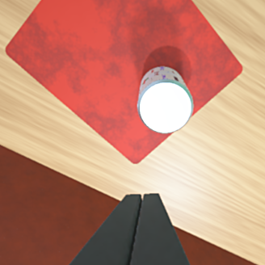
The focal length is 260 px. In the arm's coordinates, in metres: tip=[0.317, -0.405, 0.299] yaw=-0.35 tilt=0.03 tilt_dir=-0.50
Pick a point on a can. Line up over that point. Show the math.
Can: at (164, 101)
Spot straight below the gripper: (148, 67)
Gap right in the image ≈ 0.019 m
Gap up in the image ≈ -0.027 m
Image right, in the arm's axes = (cos(yaw), sin(yaw)) = (cos(-0.35), sin(-0.35)) = (0.939, -0.343)
Image up, in the arm's axes = (-sin(yaw), cos(yaw)) = (0.343, 0.939)
Move = gap right * image right + gap up * image up = 0.019 * (0.939, -0.343) + (-0.027) * (0.343, 0.939) = (0.009, -0.032) m
Goal = tip + move = (0.317, -0.405) + (0.009, -0.032) = (0.326, -0.437) m
Distance to move = sqrt(0.009^2 + (-0.032)^2) = 0.033 m
Lined up already (within 0.02 m)? 0.033 >= 0.02, so no
